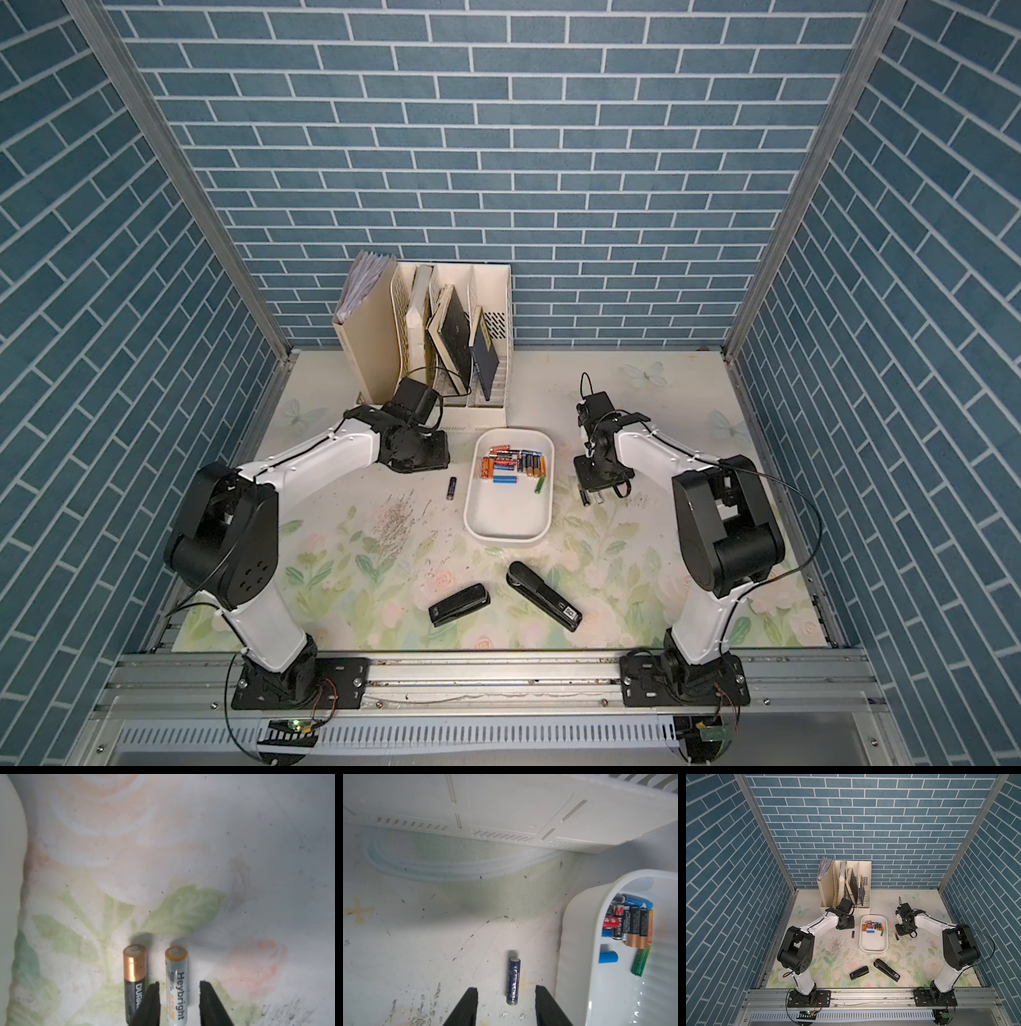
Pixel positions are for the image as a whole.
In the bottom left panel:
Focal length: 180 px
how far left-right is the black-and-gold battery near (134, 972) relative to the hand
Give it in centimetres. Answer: 2.4 centimeters left
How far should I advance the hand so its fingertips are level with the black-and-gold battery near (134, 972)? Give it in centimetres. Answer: 1.1 centimeters
